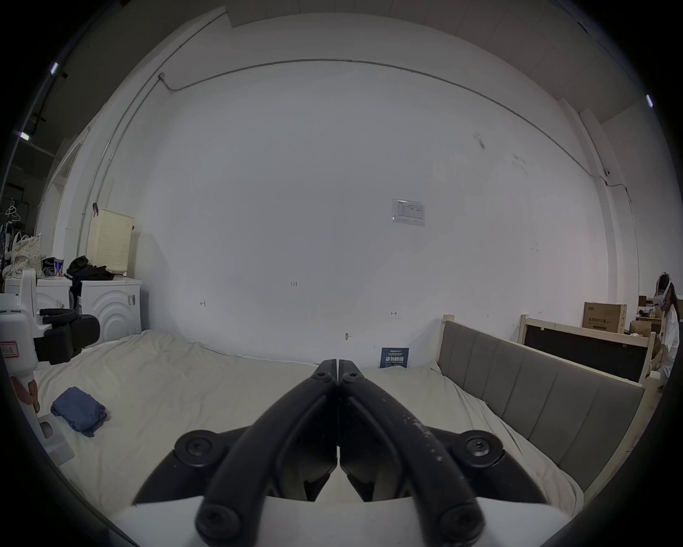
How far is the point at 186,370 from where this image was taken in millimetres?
694

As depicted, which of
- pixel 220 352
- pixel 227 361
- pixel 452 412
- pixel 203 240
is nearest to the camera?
pixel 452 412

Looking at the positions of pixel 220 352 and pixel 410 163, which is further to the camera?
pixel 410 163

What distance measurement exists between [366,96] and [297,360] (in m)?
2.05

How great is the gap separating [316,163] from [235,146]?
0.68m

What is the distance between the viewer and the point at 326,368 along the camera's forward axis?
100mm

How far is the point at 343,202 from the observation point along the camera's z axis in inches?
47.63

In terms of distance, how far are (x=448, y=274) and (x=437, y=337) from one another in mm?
419

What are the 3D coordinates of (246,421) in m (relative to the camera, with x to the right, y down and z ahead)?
(-0.314, 0.484, 0.501)

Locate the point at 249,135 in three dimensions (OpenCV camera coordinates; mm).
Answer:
(-706, -1056, 1207)

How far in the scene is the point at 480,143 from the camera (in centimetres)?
126.2

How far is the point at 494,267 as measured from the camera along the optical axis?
1.22 meters

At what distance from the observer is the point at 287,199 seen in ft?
3.94

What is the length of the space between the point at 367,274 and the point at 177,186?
1.66m

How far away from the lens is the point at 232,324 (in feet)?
3.80

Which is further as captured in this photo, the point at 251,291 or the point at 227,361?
the point at 251,291

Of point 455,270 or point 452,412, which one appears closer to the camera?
point 452,412

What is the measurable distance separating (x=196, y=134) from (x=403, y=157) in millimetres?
1782

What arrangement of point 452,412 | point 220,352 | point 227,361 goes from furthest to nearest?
point 220,352, point 227,361, point 452,412

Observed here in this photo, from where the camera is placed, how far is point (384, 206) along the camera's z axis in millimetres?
1216

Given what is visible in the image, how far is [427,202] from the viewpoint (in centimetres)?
122.5

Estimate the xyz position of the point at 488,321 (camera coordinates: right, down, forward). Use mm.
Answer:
(1077, 349, 1203)

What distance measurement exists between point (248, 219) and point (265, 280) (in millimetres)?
412
